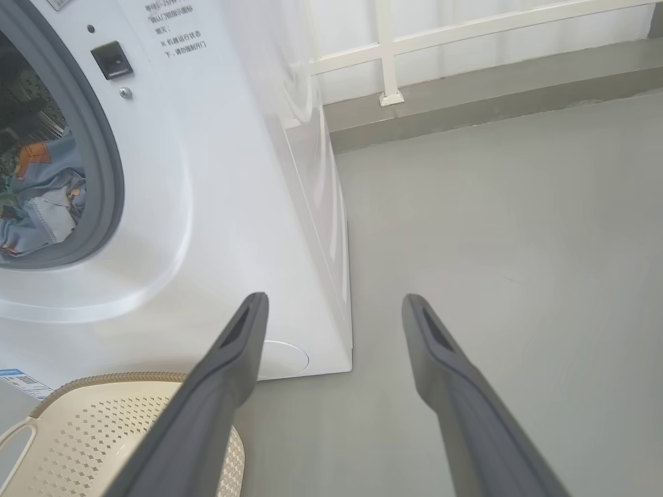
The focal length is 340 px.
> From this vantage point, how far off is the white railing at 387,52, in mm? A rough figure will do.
The depth is 852 mm.
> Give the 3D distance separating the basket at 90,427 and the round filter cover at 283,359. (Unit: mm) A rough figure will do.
My estimate is 291 mm.
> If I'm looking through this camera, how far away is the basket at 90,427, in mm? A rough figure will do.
The depth is 455 mm.
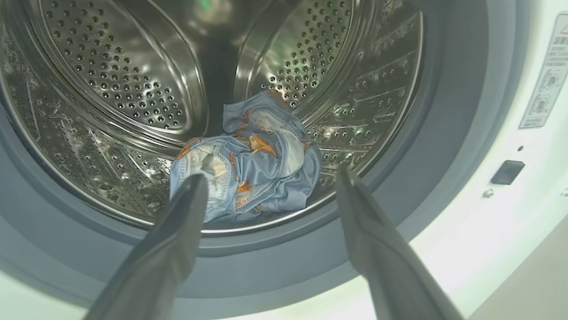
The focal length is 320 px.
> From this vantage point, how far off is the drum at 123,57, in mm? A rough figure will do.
The depth is 422 mm.
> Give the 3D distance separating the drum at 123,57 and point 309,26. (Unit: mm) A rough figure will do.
My estimate is 267 mm.
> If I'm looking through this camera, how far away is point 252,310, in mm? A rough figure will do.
The depth is 272 mm.
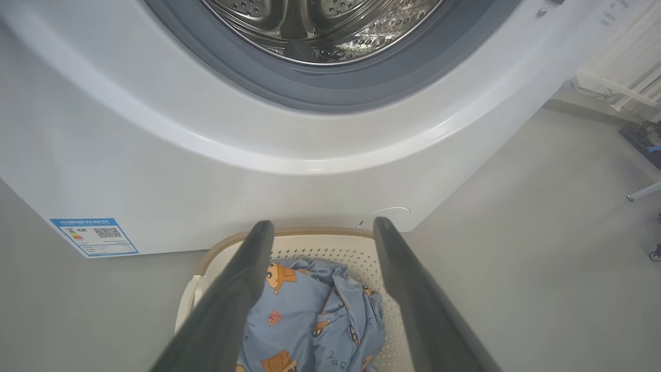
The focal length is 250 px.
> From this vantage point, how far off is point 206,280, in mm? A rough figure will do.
The depth is 283 mm.
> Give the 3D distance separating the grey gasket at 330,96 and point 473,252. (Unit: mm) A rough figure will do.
My estimate is 522 mm.
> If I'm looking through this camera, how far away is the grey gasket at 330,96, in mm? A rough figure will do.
The depth is 255 mm.
